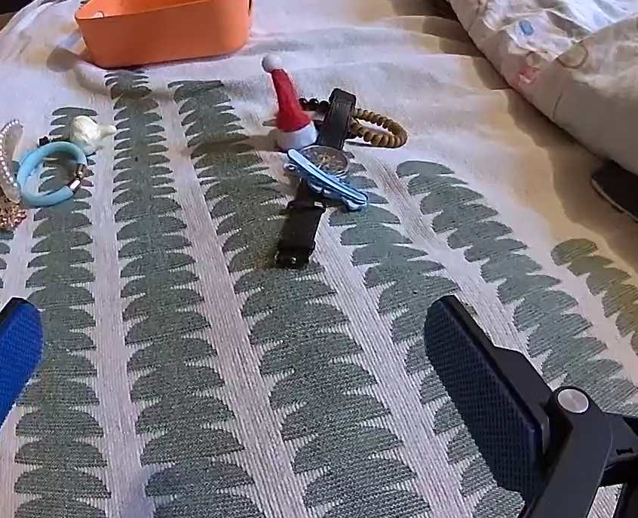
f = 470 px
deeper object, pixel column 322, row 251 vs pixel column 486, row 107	pixel column 486, row 107
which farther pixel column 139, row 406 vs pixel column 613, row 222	pixel column 613, row 222
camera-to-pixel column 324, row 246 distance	25.7 cm
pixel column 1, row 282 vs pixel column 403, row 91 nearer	pixel column 1, row 282
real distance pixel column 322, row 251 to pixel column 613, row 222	23.5 cm
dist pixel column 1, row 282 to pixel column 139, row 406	13.2 cm
